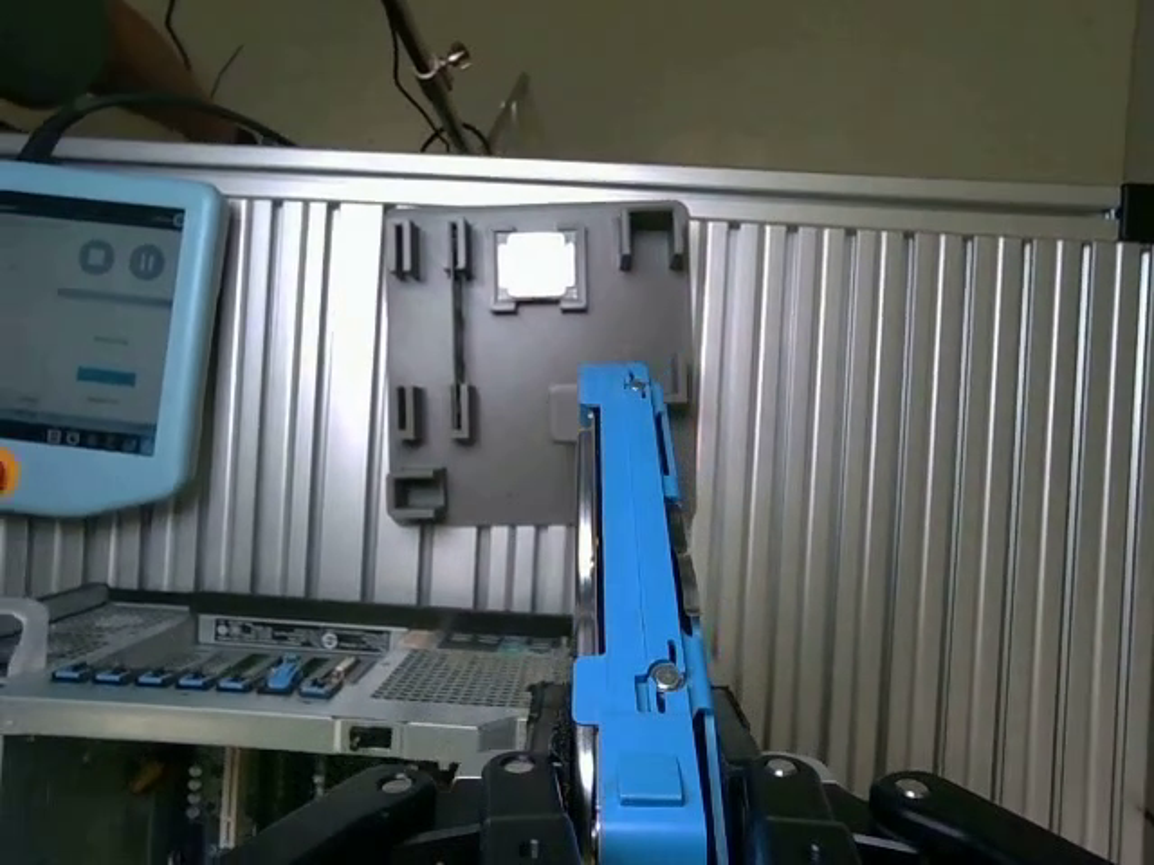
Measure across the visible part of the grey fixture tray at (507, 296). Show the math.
Real size: about 21.4 cm
Edges: (536, 207), (542, 524)
Size in pixels = sqrt((542 - 536)^2 + (524 - 207)^2) = 317 px
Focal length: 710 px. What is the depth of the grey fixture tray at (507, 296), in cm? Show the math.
Distance from the camera = focal length * real size / size in pixels = 710 * 21.4 / 317 = 47.9 cm
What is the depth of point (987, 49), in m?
1.34
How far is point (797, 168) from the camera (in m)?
1.34
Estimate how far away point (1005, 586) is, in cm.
48.2
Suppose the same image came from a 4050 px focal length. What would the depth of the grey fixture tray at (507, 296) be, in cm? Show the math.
Distance from the camera = focal length * real size / size in pixels = 4050 * 21.4 / 317 = 273.4 cm
